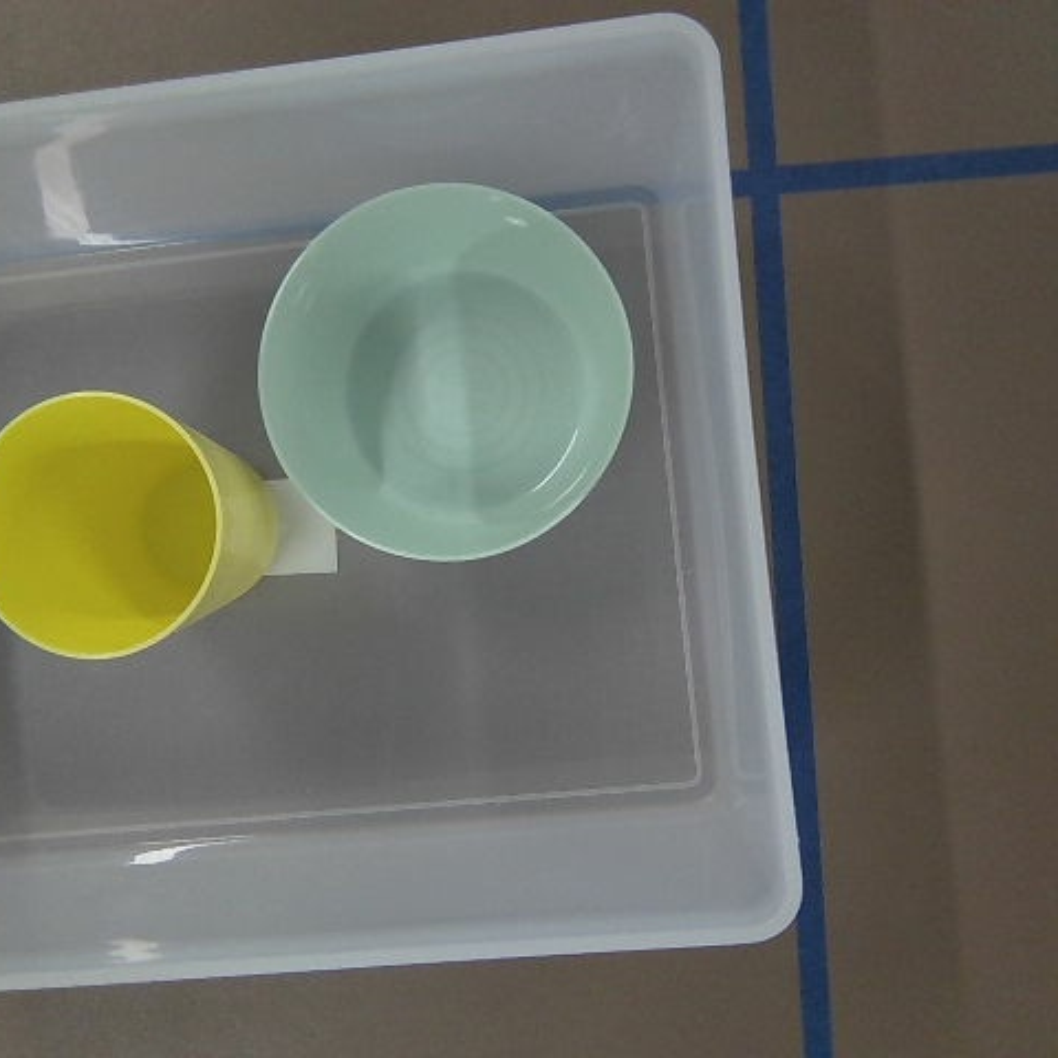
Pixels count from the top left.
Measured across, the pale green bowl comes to 0.120 m.
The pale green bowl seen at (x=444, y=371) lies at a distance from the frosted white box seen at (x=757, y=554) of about 0.146 m.
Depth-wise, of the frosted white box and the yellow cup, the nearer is the frosted white box.
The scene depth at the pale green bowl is 0.365 m.
